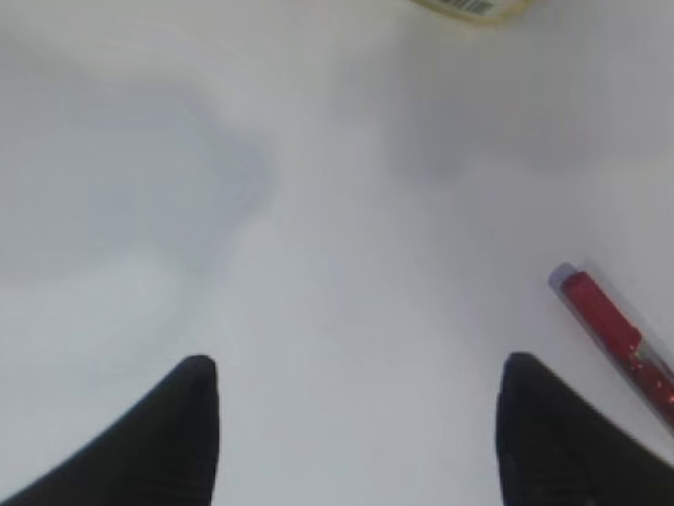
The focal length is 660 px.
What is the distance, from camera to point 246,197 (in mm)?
231

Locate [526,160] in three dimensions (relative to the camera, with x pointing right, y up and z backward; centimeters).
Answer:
(7.0, 3.4, -24.4)

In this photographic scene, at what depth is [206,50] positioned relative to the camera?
225 mm

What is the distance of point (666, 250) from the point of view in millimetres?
254

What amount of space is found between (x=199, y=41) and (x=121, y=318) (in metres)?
0.098

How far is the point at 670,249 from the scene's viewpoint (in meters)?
0.254

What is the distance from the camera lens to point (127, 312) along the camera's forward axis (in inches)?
9.02

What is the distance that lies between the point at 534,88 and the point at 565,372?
0.107 meters

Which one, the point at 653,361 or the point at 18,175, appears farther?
the point at 653,361

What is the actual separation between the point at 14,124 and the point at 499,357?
18.8cm

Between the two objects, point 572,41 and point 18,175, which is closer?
point 18,175

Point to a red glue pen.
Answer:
(655, 388)

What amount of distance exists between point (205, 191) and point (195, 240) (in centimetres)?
1.7

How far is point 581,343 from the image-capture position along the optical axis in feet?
0.829

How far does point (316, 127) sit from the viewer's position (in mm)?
233

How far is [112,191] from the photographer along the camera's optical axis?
0.739ft

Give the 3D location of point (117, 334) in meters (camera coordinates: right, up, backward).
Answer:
(-0.075, -0.028, -0.229)
